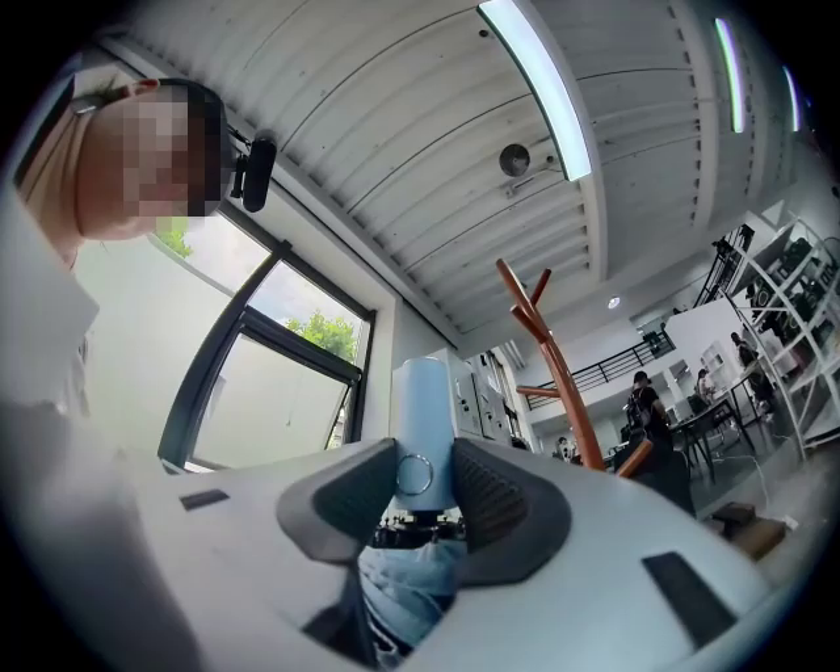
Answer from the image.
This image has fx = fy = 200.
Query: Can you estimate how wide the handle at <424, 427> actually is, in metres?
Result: roughly 0.033m
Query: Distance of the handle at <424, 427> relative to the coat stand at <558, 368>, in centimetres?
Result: roughly 32.3cm
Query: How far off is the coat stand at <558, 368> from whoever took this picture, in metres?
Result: roughly 0.318m
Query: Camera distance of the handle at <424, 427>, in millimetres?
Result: roughly 105mm
